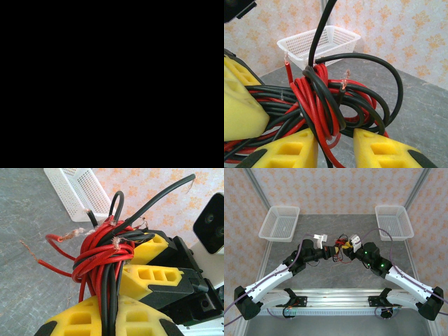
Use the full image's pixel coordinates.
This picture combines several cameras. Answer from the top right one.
The point at (233,130) sits 7.7 centimeters from the camera.
From the look of it, the point at (291,67) is 67.9 centimeters from the camera.
Between the point at (291,67) and the point at (233,66), the distance is 59.1 centimeters.
A straight line from the point at (236,52) to the point at (380,107) would be 62.7 centimeters long.
A string stretched from the point at (297,89) to the point at (233,130) would measure 4.1 centimeters.
